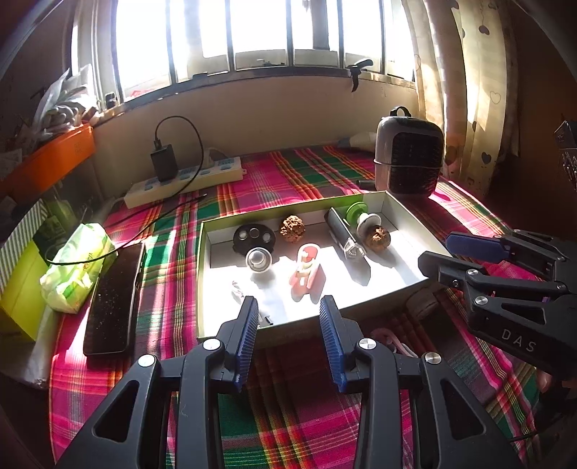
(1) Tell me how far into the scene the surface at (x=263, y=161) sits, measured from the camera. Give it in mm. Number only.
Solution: 475
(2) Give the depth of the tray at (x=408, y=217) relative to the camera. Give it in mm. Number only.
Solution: 243
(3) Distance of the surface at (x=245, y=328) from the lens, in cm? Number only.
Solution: 9.1
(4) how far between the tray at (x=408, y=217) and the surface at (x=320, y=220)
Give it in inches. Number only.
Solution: 4.4
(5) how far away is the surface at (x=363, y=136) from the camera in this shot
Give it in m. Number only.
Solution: 0.477
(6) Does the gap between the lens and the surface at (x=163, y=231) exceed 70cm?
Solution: no
